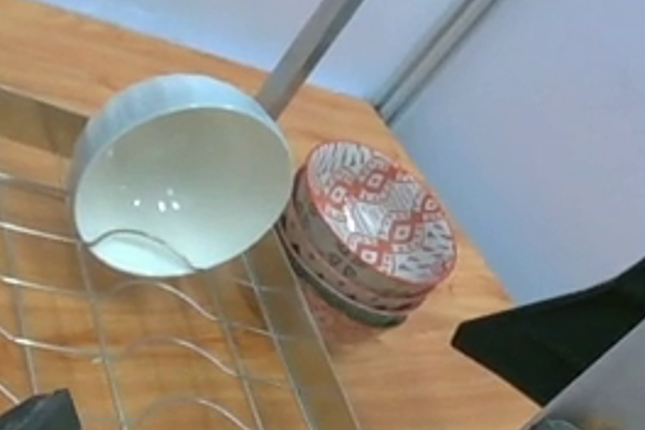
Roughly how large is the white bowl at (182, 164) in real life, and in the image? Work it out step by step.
Real size ≈ 11.6 cm
Edges: (69, 192), (291, 155)
Apparent size = √((291 − 69)² + (192 − 155)²) = 225 px
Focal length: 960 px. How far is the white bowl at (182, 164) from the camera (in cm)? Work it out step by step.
Distance = focal length × real size ÷ apparent size = 960 × 11.6 ÷ 225 = 49.5 cm
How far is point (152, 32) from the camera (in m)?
0.87
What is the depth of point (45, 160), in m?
0.61
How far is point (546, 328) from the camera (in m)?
0.40
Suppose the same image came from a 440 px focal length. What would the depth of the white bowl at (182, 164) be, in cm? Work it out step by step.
Distance = focal length × real size ÷ apparent size = 440 × 11.6 ÷ 225 = 22.7 cm
